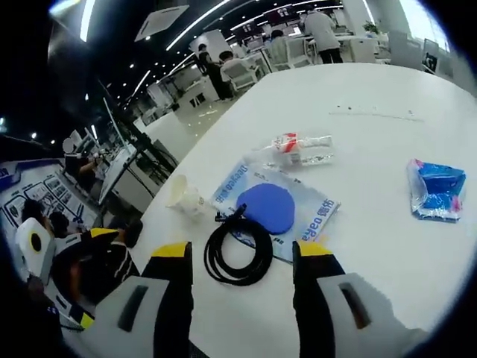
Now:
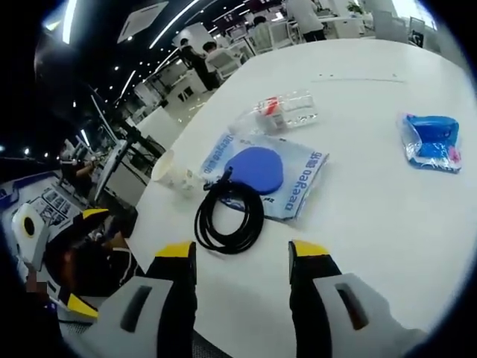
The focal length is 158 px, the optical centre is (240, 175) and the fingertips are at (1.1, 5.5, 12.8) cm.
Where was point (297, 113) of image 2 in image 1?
[314, 152]
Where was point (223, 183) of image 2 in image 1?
[235, 218]
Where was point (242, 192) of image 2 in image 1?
[253, 230]
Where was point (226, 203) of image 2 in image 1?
[236, 237]
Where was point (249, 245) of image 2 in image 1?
[256, 279]
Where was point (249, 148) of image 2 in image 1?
[263, 183]
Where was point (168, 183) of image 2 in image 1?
[180, 209]
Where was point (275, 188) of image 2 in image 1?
[285, 230]
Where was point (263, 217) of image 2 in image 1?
[272, 256]
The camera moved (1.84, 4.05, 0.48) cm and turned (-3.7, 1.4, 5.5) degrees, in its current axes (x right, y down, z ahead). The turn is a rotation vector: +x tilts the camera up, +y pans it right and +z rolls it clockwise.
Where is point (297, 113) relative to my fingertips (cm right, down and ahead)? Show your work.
In image 1: (314, 152)
Lens distortion: too large to triangulate
Estimated depth ≈ 24.6 cm
Right of the camera ≈ 9.8 cm
Down from the camera ≈ -10.7 cm
From the fingertips = (right, down, depth) - fingertips = (9.8, -10.7, 24.6) - (1.1, 5.5, 12.8) = (8.7, -16.2, 11.8) cm
Between the fingers? no
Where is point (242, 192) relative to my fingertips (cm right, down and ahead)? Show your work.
In image 1: (253, 230)
Lens distortion: too large to triangulate
Estimated depth ≈ 21.6 cm
Right of the camera = (x - centre x) * depth / focal length = (242 - 240) * 21.6 / 158 = 0.3 cm
Down from the camera = (y - centre y) * depth / focal length = (192 - 175) * 21.6 / 158 = 2.3 cm
From the fingertips = (right, down, depth) - fingertips = (0.3, 2.3, 21.6) - (1.1, 5.5, 12.8) = (-0.8, -3.2, 8.8) cm
Between the fingers? no
